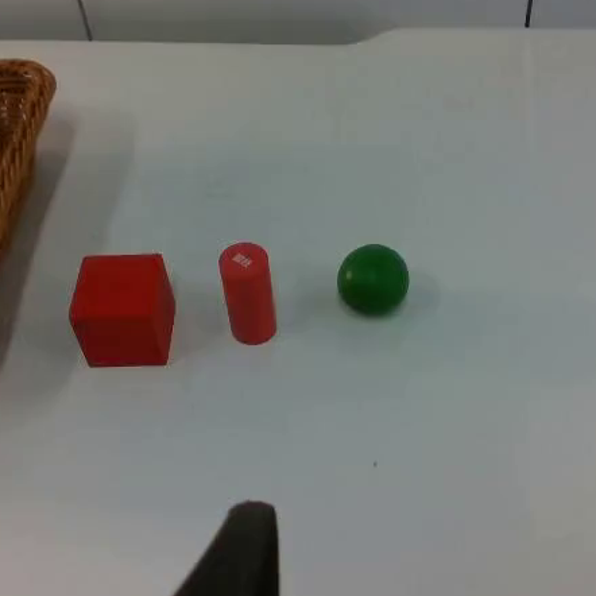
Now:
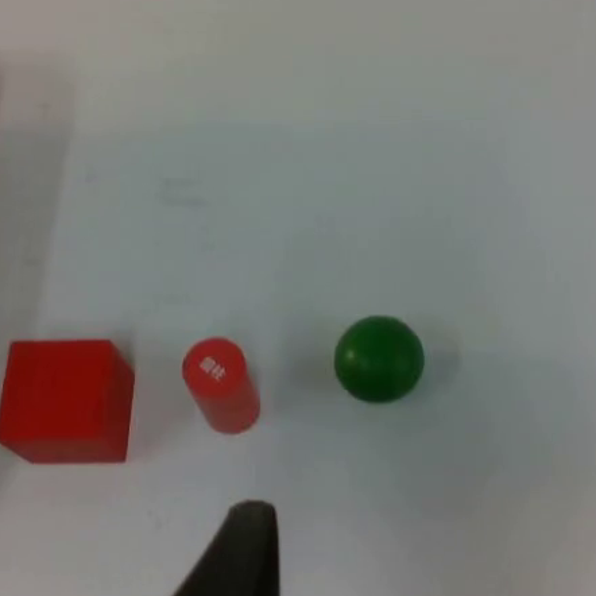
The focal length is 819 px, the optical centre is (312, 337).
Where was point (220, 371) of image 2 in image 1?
[248, 262]
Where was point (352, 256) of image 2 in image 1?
[353, 229]
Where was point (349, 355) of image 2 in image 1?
[348, 275]
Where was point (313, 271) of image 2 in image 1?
[321, 239]
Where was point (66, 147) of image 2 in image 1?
[127, 165]
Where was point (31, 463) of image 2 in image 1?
[90, 366]
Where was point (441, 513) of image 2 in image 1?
[427, 394]
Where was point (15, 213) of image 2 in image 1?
[84, 205]
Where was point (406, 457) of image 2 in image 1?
[398, 357]
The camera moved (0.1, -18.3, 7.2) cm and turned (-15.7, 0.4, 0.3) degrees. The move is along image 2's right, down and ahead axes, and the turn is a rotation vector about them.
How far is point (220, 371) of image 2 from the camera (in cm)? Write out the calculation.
Same point in image 1: (248, 262)
Lens distortion: small
Corrected for the turn = (248, 262) rotated by (15.7, -0.4, -0.3) degrees = (237, 24)
Parallax in y = 24 − 371 = -347 px
Pixels from centre = 24 − 337 = -313 px
Depth = (focal length × move down − pixels from centre × move ahead) / parallax = (819 × (-18.3) − (-313) × 7.2) / (-347) = (-14987.7 − (-2253.6)) / (-347) = -12734.1 / (-347) = 36.7 cm
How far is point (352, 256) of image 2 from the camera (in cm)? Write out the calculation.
Same point in image 1: (353, 229)
Lens distortion: small
Corrected for the turn = (353, 229) rotated by (15.7, -0.4, -0.3) degrees = (349, -14)
Parallax in y = -14 − 256 = -270 px
Pixels from centre = -14 − 337 = -351 px
Depth = (focal length × move down − pixels from centre × move ahead) / parallax = (819 × (-18.3) − (-351) × 7.2) / (-270) = (-14987.7 − (-2527.2)) / (-270) = -12460.5 / (-270) = 46.1 cm
